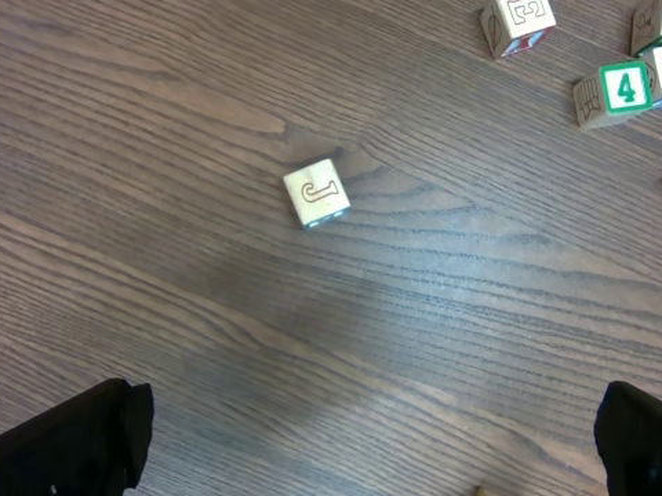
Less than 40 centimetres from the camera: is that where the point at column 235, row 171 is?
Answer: yes
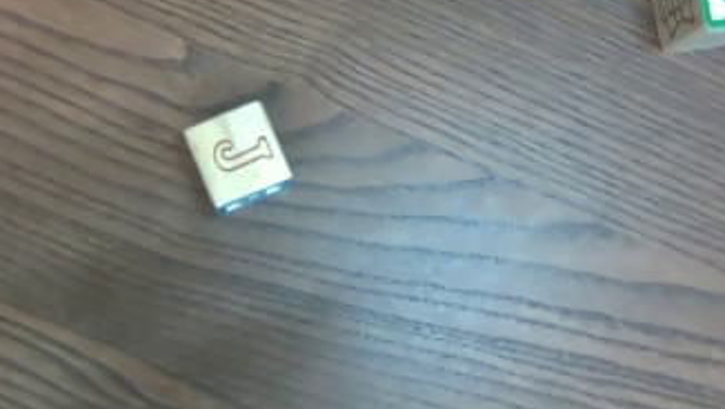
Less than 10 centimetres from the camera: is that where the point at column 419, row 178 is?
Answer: no
